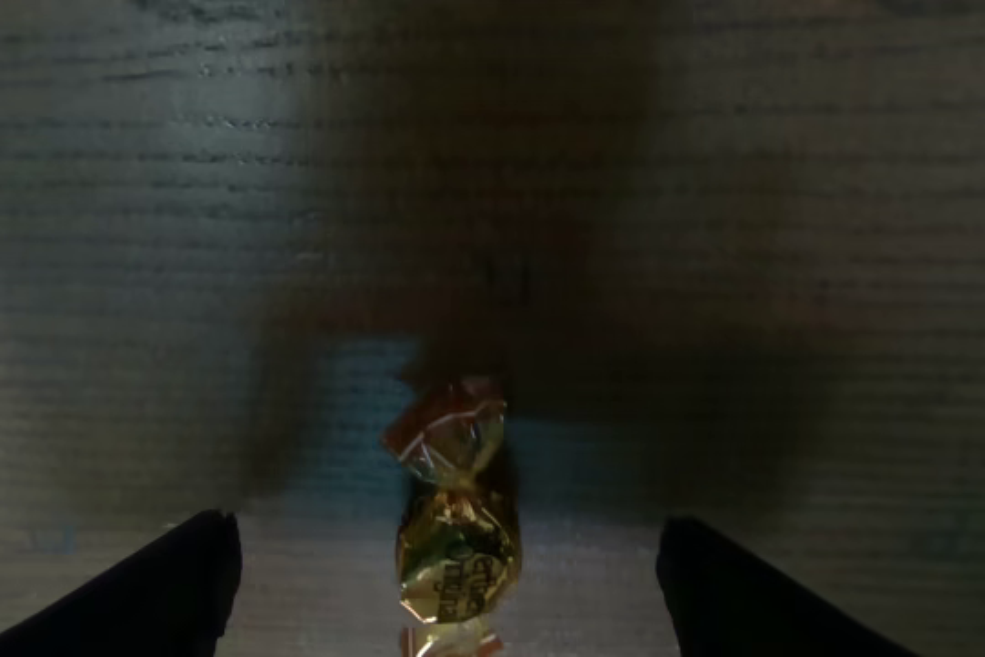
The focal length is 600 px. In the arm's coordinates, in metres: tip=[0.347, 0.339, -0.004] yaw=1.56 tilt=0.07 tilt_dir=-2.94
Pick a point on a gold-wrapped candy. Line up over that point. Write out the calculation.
Gold-wrapped candy: at (456, 530)
Spot straight below the gripper: (458, 517)
Error right in the picture ≈ 0.000 m
Error up in the picture ≈ 0.006 m (measured parallel to the ground, though from here the point appears below the landing spot)
Picture right, in the arm's axes = (cos(yaw), sin(yaw)) = (cos(1.56), sin(1.56)) = (0.011, 1.000)
Picture up, in the arm's axes = (-sin(yaw), cos(yaw)) = (-1.000, 0.011)
Move = error right · picture right + error up · picture up = 0.000 · (0.011, 1.000) + 0.006 · (-1.000, 0.011) = (-0.006, 0.000) m
New position = tip + move = (0.347, 0.339) + (-0.006, 0.000) = (0.341, 0.339) m
Length of the move = √((-0.006)² + 0.000²) = 0.006 m
Lined up before the move (within 0.02 m)? 0.006 < 0.02, so yes
